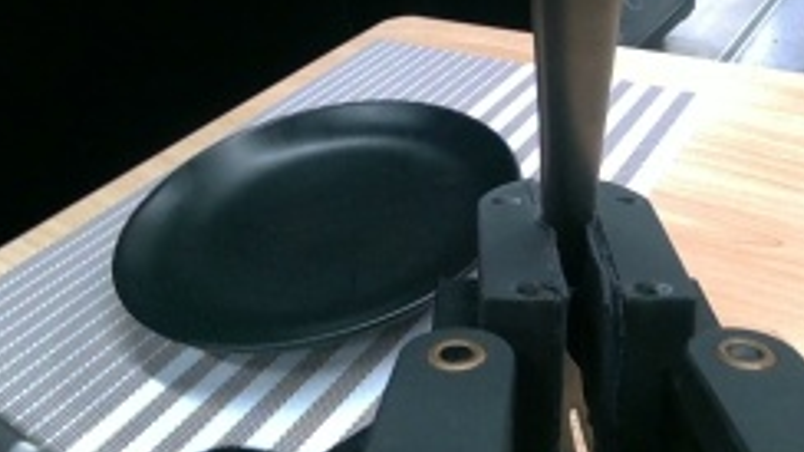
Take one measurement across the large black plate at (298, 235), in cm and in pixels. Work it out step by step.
Actual size ≈ 20.8 cm
Edges: (114, 283), (516, 168)
Size in pixels = √((516 − 114)² + (283 − 168)²) = 418 px
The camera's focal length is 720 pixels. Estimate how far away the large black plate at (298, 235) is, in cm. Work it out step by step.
Depth = focal length × actual size ÷ size in pixels = 720 × 20.8 ÷ 418 = 35.8 cm
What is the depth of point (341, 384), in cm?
31.0
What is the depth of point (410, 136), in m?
0.444
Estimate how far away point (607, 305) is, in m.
0.081
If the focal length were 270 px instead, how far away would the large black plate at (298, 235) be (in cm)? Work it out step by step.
Depth = focal length × actual size ÷ size in pixels = 270 × 20.8 ÷ 418 = 13.4 cm
